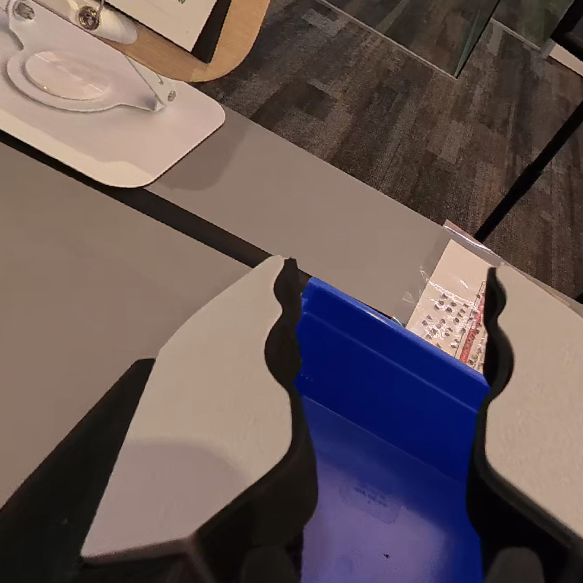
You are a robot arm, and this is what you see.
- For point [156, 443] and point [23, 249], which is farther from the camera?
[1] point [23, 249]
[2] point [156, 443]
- 1
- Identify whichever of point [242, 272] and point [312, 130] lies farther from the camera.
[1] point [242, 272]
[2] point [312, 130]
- 2
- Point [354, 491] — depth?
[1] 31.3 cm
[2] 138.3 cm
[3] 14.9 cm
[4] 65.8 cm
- 1
